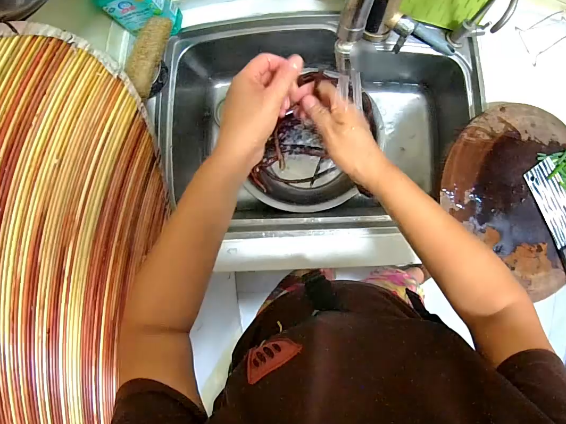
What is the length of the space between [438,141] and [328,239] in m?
0.397

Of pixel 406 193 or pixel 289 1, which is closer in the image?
pixel 406 193

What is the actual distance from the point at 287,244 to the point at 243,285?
39.17 inches

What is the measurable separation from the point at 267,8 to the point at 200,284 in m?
0.523

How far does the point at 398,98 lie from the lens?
70.6 cm

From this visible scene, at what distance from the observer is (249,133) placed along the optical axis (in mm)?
311

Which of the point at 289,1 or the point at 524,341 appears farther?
the point at 289,1

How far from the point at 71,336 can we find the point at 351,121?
42.9 cm

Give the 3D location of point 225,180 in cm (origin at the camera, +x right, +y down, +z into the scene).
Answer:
(-5.6, -3.0, 31.2)

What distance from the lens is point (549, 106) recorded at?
0.540 meters

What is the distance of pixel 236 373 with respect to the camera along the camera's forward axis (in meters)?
0.312

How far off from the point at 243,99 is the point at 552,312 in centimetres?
179.4

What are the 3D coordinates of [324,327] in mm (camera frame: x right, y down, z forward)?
(42, 125, 335)

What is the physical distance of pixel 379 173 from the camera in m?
0.343

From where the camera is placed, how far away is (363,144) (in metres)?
0.342

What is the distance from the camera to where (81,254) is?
1.185ft

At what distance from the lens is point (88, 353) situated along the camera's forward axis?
0.357 metres

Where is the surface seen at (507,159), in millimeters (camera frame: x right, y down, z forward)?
(388, -100, 470)

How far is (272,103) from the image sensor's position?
317 mm

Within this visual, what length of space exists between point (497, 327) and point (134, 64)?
0.652m
